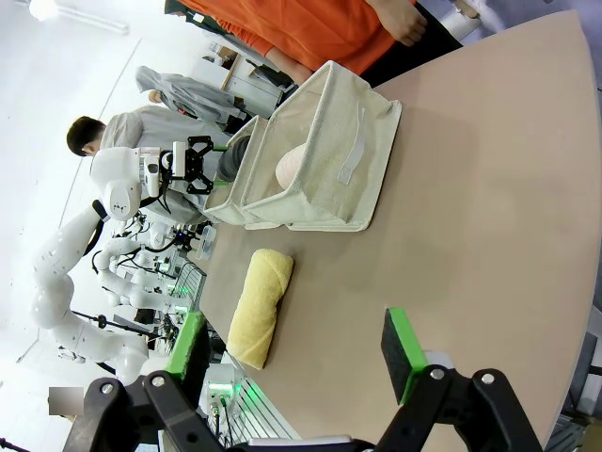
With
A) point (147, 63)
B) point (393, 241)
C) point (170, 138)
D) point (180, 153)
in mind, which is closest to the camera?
point (393, 241)

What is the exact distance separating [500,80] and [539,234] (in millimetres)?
198

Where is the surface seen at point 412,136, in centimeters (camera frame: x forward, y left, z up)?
(44.8, -15.5, 13.5)

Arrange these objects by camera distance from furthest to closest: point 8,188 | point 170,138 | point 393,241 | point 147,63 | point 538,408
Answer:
point 147,63
point 8,188
point 170,138
point 393,241
point 538,408

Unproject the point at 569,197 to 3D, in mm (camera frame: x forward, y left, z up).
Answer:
(229, -232, 31)

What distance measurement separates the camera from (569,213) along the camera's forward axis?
0.743ft

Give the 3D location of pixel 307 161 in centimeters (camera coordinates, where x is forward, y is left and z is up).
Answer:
(41.8, -0.7, 8.8)

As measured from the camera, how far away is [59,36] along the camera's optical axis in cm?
372.4

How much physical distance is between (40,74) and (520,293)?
5917 millimetres

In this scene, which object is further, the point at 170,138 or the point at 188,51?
the point at 188,51

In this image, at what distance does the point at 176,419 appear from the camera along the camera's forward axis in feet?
0.26

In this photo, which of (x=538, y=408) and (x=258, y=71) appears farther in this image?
(x=258, y=71)

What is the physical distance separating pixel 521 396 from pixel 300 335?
0.38 metres

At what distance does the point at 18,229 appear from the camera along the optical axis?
3736 millimetres

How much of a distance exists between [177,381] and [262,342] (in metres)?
0.52

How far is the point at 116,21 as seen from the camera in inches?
162.02

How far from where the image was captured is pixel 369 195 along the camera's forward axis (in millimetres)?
470

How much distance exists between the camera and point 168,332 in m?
2.32

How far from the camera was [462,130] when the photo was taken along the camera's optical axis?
0.37 metres

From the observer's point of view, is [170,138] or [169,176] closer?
[169,176]

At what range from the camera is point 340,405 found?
15.81 inches

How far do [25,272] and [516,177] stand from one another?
18.305 ft

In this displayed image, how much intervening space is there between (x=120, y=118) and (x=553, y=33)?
151.7 centimetres
